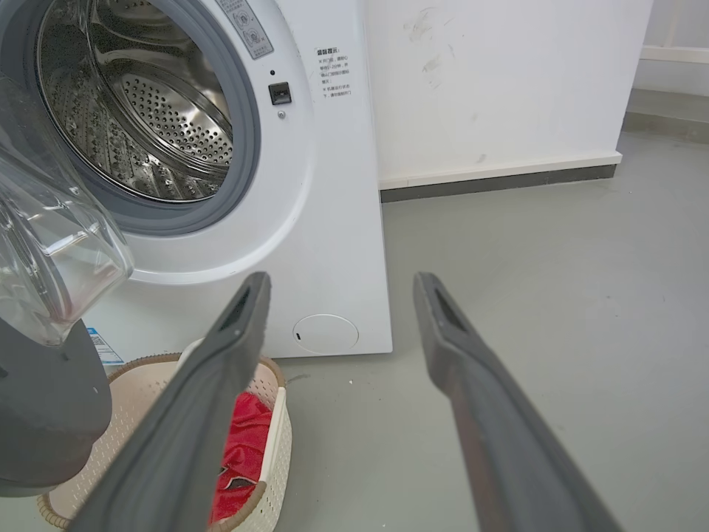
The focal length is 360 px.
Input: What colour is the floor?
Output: The floor is grey.
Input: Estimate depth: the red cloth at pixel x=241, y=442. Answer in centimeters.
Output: 50.1
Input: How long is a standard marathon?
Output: About 42.2 kilometres
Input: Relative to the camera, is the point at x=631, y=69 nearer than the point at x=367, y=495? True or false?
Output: false
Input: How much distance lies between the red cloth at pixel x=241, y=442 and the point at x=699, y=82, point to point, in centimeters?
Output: 187.5
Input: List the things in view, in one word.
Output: Washer, basket, cloth, gripper, floor, wall
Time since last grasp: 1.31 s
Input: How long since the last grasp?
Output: 1.31 s
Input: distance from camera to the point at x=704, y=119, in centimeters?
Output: 120.3
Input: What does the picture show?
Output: A two-fingered gripper is in front of an open white front-loading washing machine, with a basket holding red cloth on the floor.
